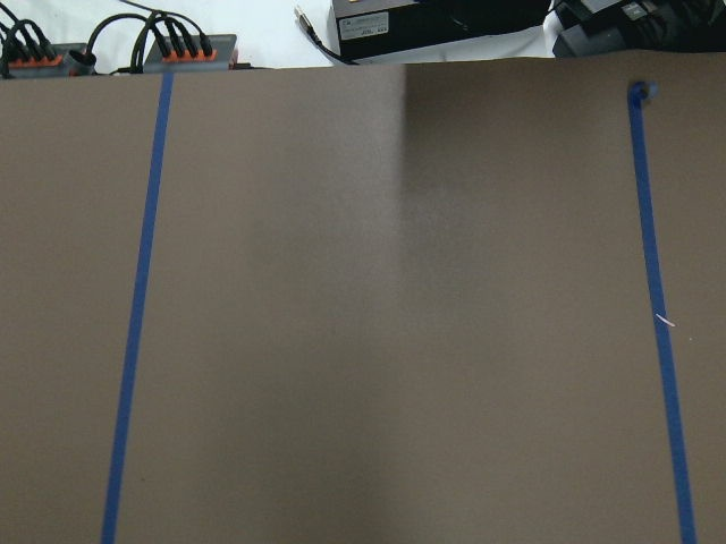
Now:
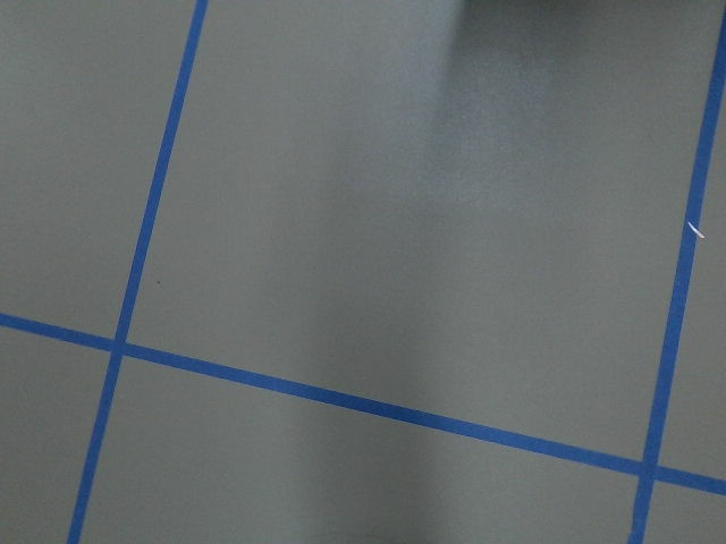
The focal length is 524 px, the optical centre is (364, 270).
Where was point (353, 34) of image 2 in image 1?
[308, 199]
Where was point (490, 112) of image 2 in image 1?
[452, 248]
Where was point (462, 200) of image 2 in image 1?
[446, 334]
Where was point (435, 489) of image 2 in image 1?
out of view
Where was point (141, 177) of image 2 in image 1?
[115, 376]
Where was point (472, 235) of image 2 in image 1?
[465, 367]
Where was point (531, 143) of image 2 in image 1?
[496, 269]
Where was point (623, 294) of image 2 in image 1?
[620, 395]
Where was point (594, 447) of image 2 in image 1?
out of view
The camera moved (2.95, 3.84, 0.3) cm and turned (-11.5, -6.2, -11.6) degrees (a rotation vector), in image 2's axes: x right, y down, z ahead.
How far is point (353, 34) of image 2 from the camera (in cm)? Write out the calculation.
Match in image 1: (308, 199)
Lens distortion: small
Corrected for the turn = (308, 199) rotated by (11.5, 6.2, 11.6) degrees = (390, 84)
Shift in y = 84 - 34 = 50 px
Pixels from centre = 84 - 270 = -186 px
Depth = (focal length * move down - pixels from centre * move ahead) / shift = (524 * 3.84 - (-186) * 0.3) / 50 = (2012.16 - (-55.8)) / 50 = 2067.96 / 50 = 41.4 cm
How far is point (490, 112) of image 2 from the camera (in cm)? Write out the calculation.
Match in image 1: (452, 248)
Lens distortion: small
Corrected for the turn = (452, 248) rotated by (11.5, 6.2, 11.6) degrees = (528, 164)
Shift in y = 164 - 112 = 52 px
Pixels from centre = 164 - 270 = -106 px
Depth = (focal length * move down - pixels from centre * move ahead) / shift = (524 * 3.84 - (-106) * 0.3) / 52 = (2012.16 - (-31.8)) / 52 = 2043.96 / 52 = 39.3 cm
